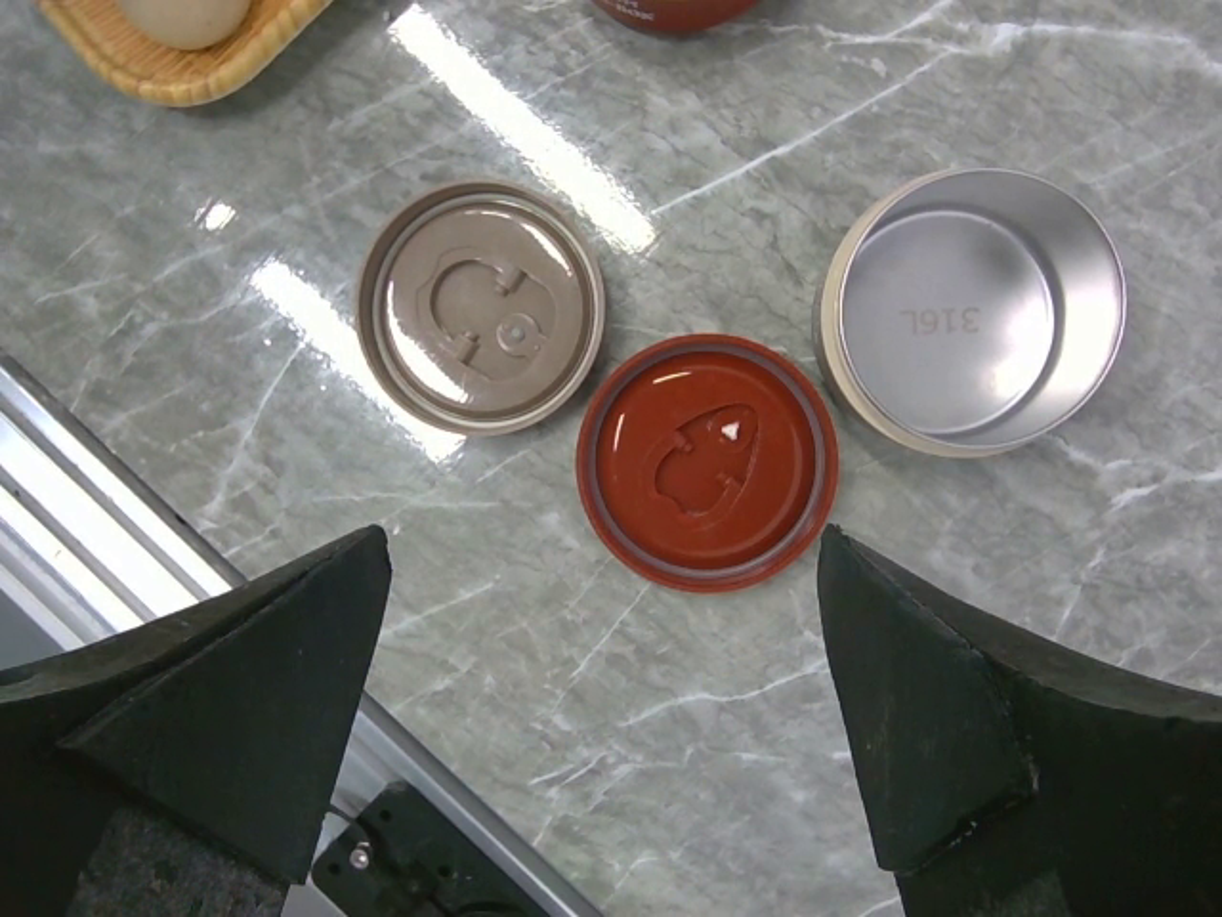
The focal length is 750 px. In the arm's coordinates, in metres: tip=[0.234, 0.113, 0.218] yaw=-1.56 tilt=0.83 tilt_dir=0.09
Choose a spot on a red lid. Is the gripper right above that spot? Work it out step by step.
Red lid: at (707, 447)
Where the gripper would land: (656, 471)
Gap right in the image ~ 0.023 m
Gap up in the image ~ 0.011 m
Image right, in the arm's axes = (cos(yaw), sin(yaw)) = (cos(-1.56), sin(-1.56)) = (0.011, -1.000)
Image up, in the arm's axes = (-sin(yaw), cos(yaw)) = (1.000, 0.011)
Move = gap right * image right + gap up * image up = 0.023 * (0.011, -1.000) + 0.011 * (1.000, 0.011) = (0.011, -0.023) m
Target = tip + move = (0.234, 0.113) + (0.011, -0.023) = (0.245, 0.090) m
Length of the move = sqrt(0.011**2 + (-0.023)**2) = 0.025 m
Lined up (within 0.02 m)? 0.025 >= 0.02, so no
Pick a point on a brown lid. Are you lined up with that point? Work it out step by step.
Brown lid: at (482, 306)
Where the gripper would land: (656, 471)
Gap right in the image ~ -0.082 m
Gap up in the image ~ 0.077 m
Image right, in the arm's axes = (cos(yaw), sin(yaw)) = (cos(-1.56), sin(-1.56)) = (0.011, -1.000)
Image up, in the arm's axes = (-sin(yaw), cos(yaw)) = (1.000, 0.011)
Move = gap right * image right + gap up * image up = -0.082 * (0.011, -1.000) + 0.077 * (1.000, 0.011) = (0.076, 0.083) m
Target = tip + move = (0.234, 0.113) + (0.076, 0.083) = (0.310, 0.196) m
Length of the move = sqrt(0.076**2 + 0.083**2) = 0.113 m
Lined up (within 0.02 m)? 0.113 >= 0.02, so no
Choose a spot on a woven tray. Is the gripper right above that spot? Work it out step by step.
Woven tray: at (142, 67)
Where the gripper would land: (656, 471)
Gap right in the image ~ -0.238 m
Gap up in the image ~ 0.188 m
Image right, in the arm's axes = (cos(yaw), sin(yaw)) = (cos(-1.56), sin(-1.56)) = (0.011, -1.000)
Image up, in the arm's axes = (-sin(yaw), cos(yaw)) = (1.000, 0.011)
Move = gap right * image right + gap up * image up = -0.238 * (0.011, -1.000) + 0.188 * (1.000, 0.011) = (0.185, 0.240) m
Target = tip + move = (0.234, 0.113) + (0.185, 0.240) = (0.419, 0.353) m
Length of the move = sqrt(0.185**2 + 0.240**2) = 0.303 m
Lined up (within 0.02 m)? 0.303 >= 0.02, so no
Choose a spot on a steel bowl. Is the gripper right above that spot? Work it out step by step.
Steel bowl: at (969, 323)
Where the gripper would land: (656, 471)
Gap right in the image ~ 0.141 m
Gap up in the image ~ 0.066 m
Image right, in the arm's axes = (cos(yaw), sin(yaw)) = (cos(-1.56), sin(-1.56)) = (0.011, -1.000)
Image up, in the arm's axes = (-sin(yaw), cos(yaw)) = (1.000, 0.011)
Move = gap right * image right + gap up * image up = 0.141 * (0.011, -1.000) + 0.066 * (1.000, 0.011) = (0.068, -0.140) m
Target = tip + move = (0.234, 0.113) + (0.068, -0.140) = (0.302, -0.027) m
Length of the move = sqrt(0.068**2 + (-0.140)**2) = 0.156 m
Lined up (within 0.02 m)? 0.156 >= 0.02, so no
